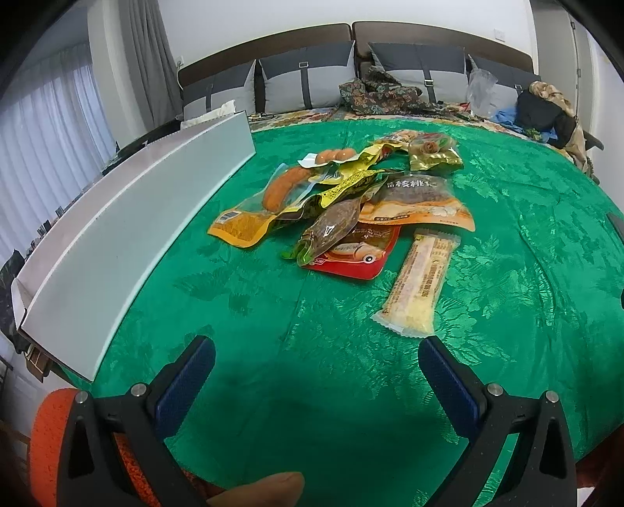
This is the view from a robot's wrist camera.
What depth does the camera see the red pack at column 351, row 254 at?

18.5 centimetres

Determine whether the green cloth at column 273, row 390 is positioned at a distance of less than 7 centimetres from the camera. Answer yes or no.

no

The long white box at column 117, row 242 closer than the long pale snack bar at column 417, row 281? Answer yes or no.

no

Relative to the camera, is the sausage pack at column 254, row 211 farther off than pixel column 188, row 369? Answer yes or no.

yes

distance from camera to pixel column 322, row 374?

13.7 centimetres

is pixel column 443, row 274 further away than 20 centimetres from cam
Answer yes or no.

no

